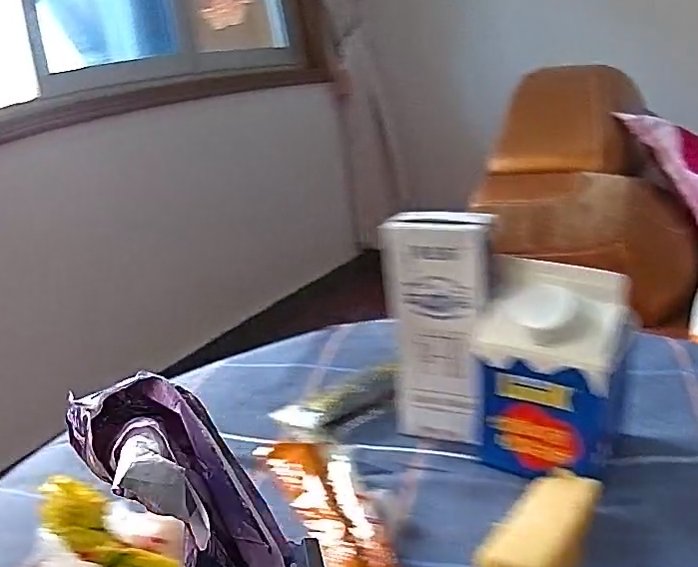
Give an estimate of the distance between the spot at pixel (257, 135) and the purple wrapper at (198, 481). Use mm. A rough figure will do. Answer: 2075mm
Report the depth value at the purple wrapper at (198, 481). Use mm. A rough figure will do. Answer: 99mm
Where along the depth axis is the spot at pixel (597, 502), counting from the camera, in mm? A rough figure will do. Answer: 286mm
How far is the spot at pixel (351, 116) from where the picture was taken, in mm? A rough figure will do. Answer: 2481mm
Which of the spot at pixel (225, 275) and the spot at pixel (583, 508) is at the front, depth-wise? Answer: The spot at pixel (583, 508)
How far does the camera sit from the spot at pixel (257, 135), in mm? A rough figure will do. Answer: 2080mm
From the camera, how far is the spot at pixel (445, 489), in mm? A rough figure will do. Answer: 312mm
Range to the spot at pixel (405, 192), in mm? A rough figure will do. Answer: 2699mm
